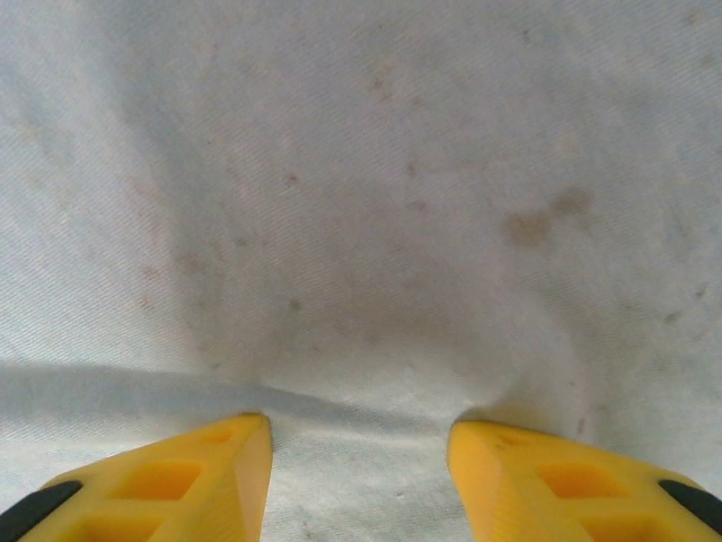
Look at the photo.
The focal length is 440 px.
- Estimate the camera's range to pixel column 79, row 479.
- Around 6.5 cm.
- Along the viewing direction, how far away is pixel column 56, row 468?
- Roughly 10.9 cm.
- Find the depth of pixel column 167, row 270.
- Pixel column 167, row 270 sits about 7.8 cm away.
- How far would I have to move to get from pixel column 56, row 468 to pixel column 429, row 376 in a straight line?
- 9.7 cm or so.
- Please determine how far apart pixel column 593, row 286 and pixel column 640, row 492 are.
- roughly 3.0 cm
